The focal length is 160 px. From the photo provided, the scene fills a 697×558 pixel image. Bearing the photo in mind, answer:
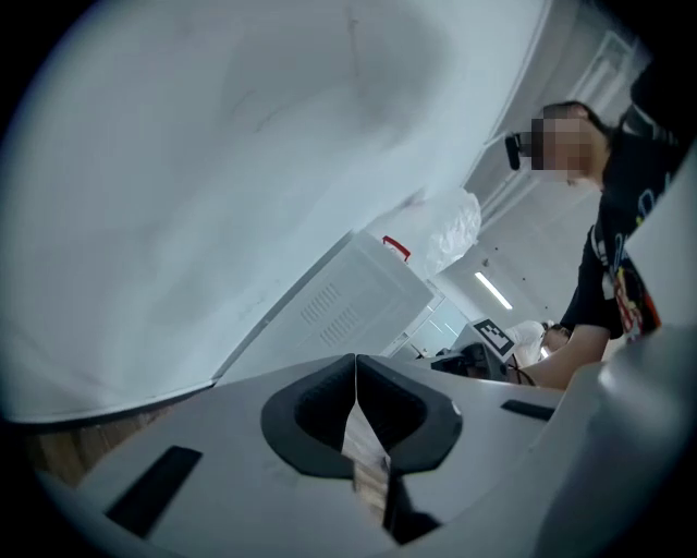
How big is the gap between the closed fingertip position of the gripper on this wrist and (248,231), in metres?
0.218

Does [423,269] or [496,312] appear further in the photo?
[496,312]

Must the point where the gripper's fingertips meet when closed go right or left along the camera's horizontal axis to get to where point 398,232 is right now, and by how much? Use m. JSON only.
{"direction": "right", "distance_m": 0.148}

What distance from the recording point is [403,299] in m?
0.395

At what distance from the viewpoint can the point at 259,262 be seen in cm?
27.3

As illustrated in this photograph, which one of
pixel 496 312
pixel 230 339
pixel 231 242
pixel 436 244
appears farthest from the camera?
pixel 496 312

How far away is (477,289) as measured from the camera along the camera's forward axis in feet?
11.546

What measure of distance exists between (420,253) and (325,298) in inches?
13.08

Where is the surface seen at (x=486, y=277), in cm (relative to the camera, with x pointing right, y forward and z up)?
(322.1, 326.2, 1.8)

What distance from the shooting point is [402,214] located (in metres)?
0.553

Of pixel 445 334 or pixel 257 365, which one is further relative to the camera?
pixel 445 334

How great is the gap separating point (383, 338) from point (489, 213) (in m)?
2.544

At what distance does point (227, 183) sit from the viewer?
138 millimetres

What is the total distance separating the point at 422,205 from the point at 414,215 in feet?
0.253

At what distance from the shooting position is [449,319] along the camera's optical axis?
12.527ft

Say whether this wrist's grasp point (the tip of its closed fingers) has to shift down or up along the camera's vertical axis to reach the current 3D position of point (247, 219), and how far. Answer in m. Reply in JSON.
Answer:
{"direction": "up", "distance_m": 0.132}

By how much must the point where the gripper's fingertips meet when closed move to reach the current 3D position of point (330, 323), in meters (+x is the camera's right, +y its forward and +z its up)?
(-0.058, 0.297, -0.061)

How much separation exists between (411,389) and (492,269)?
14.409ft

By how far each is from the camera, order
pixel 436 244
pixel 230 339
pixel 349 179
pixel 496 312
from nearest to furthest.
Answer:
pixel 349 179 < pixel 230 339 < pixel 436 244 < pixel 496 312

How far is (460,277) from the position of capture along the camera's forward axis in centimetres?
378.7

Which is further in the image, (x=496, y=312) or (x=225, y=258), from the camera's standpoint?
(x=496, y=312)

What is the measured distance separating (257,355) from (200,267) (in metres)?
0.337

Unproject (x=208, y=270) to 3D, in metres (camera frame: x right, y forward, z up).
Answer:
(-0.203, 0.194, 0.010)

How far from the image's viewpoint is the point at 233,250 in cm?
20.9

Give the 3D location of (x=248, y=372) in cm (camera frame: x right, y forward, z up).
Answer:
(-29.9, 40.3, -27.8)

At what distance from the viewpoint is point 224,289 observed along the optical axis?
0.804 feet

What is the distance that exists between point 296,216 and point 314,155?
4.07 inches
